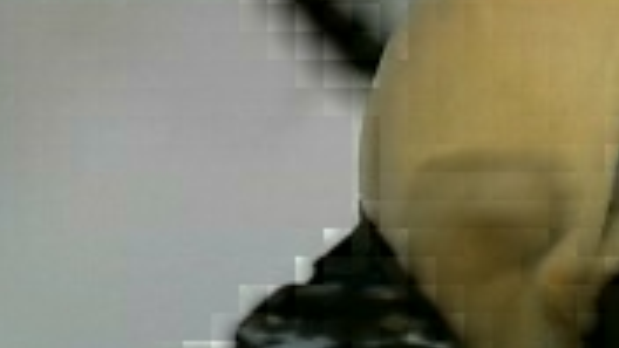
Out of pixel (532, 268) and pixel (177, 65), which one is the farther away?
Pixel (177, 65).
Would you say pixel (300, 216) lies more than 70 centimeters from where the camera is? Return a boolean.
False
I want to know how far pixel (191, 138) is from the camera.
53.4 centimeters.
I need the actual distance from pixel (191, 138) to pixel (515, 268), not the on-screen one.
39.1 centimeters.
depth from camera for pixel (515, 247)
15.3 centimeters.
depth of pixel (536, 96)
15.2 centimeters.
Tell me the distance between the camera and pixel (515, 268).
15.3 centimeters.
